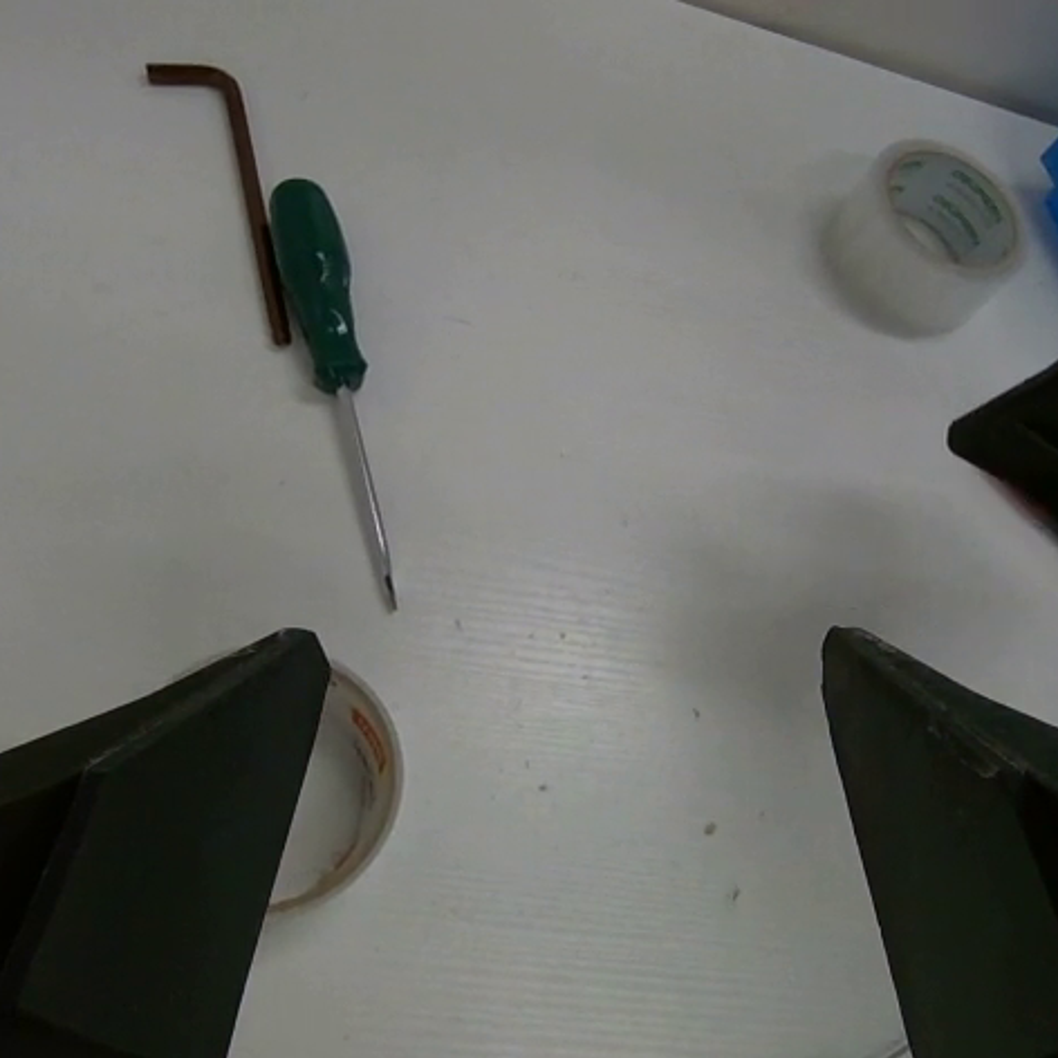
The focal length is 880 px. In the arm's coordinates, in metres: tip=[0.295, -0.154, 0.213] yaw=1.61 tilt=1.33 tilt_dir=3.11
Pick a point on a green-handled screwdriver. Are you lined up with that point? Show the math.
Green-handled screwdriver: at (323, 283)
Spot straight below the gripper: (438, 813)
Offset right in the image ≈ -0.066 m
Offset up in the image ≈ 0.209 m
Image right, in the arm's axes = (cos(yaw), sin(yaw)) = (cos(1.61), sin(1.61)) = (-0.039, 0.999)
Image up, in the arm's axes = (-sin(yaw), cos(yaw)) = (-0.999, -0.039)
Move = offset right * image right + offset up * image up = -0.066 * (-0.039, 0.999) + 0.209 * (-0.999, -0.039) = (-0.206, -0.074) m
Goal = tip + move = (0.295, -0.154) + (-0.206, -0.074) = (0.089, -0.228) m
Length of the move = sqrt((-0.206)^2 + (-0.074)^2) = 0.219 m
Lined up (within 0.02 m)? 0.219 >= 0.02, so no
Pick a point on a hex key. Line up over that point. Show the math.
Hex key: at (249, 187)
Spot straight below the gripper: (438, 813)
Offset right in the image ≈ -0.106 m
Offset up in the image ≈ 0.270 m
Image right, in the arm's axes = (cos(yaw), sin(yaw)) = (cos(1.61), sin(1.61)) = (-0.039, 0.999)
Image up, in the arm's axes = (-sin(yaw), cos(yaw)) = (-0.999, -0.039)
Move = offset right * image right + offset up * image up = -0.106 * (-0.039, 0.999) + 0.270 * (-0.999, -0.039) = (-0.266, -0.116) m
Goal = tip + move = (0.295, -0.154) + (-0.266, -0.116) = (0.029, -0.270) m
Length of the move = sqrt((-0.266)^2 + (-0.116)^2) = 0.290 m
Lined up before the move (within 0.02 m)? 0.290 >= 0.02, so no
